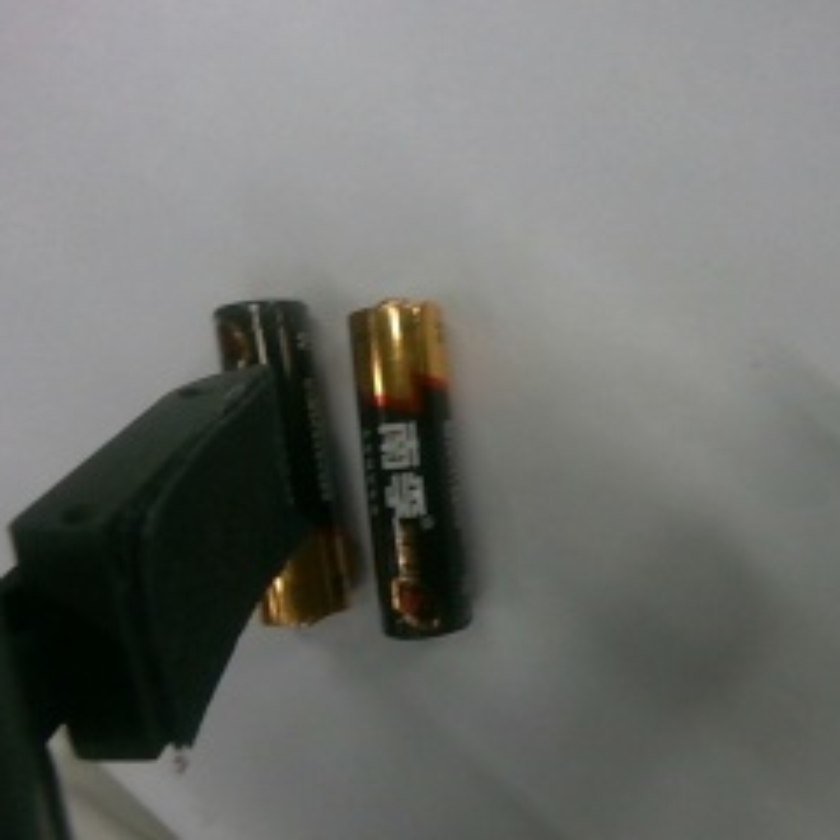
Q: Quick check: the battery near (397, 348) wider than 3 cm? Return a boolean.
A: false
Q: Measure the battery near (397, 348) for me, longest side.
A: 0.051 m
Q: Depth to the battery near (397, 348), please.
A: 0.113 m
